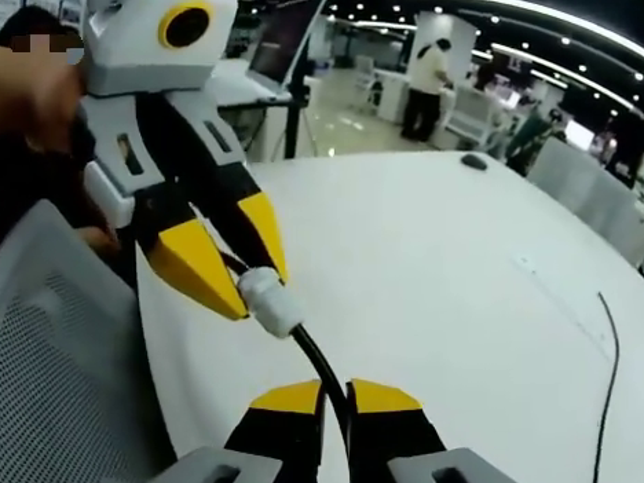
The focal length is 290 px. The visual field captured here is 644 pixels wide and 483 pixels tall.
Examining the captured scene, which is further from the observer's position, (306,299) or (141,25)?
(306,299)

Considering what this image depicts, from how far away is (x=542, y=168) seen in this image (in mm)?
871

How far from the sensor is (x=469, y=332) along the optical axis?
32.6cm

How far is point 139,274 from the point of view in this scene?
0.324 m

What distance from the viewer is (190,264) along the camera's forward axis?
10.4 centimetres

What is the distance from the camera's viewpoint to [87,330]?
205 mm

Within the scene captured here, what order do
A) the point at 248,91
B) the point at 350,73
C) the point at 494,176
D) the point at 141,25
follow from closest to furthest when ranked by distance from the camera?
1. the point at 141,25
2. the point at 248,91
3. the point at 494,176
4. the point at 350,73

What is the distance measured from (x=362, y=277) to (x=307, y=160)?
0.372 meters

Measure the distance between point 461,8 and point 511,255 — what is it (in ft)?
20.413

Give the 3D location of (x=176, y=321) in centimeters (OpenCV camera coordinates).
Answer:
(-15.9, 8.8, 28.4)

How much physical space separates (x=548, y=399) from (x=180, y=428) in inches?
16.14

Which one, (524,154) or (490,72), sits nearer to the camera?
(524,154)

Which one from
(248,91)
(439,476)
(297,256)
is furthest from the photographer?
(248,91)

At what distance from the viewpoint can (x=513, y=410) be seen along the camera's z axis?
235 mm

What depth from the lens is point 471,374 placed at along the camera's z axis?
0.903 ft

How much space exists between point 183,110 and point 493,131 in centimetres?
319.2

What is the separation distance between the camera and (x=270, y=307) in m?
0.115

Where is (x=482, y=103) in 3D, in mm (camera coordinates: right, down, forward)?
(1586, -1363, 2341)

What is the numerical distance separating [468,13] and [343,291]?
653.7 cm

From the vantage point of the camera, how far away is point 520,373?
275 millimetres

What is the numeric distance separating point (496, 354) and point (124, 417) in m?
0.415

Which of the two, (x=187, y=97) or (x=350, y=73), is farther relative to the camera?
(x=350, y=73)

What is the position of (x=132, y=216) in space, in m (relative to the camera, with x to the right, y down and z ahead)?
(-0.076, -0.010, 0.100)
